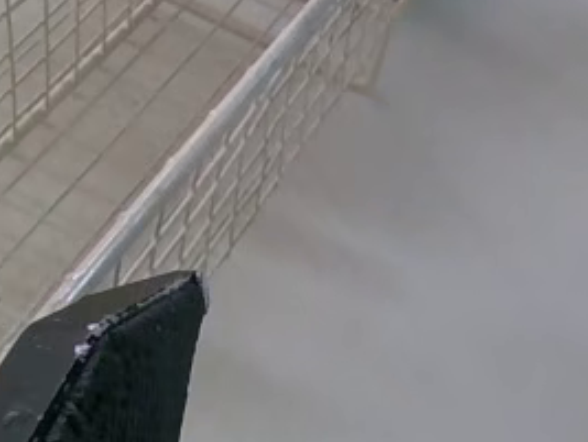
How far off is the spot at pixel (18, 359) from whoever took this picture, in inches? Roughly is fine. 3in
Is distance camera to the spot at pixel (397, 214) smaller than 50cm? Yep
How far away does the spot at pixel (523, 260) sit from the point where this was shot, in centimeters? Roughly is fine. 28cm
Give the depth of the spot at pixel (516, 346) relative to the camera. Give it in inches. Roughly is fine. 10in
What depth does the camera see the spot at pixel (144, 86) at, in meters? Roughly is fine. 0.30m
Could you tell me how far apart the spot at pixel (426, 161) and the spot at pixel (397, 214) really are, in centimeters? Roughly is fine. 3cm
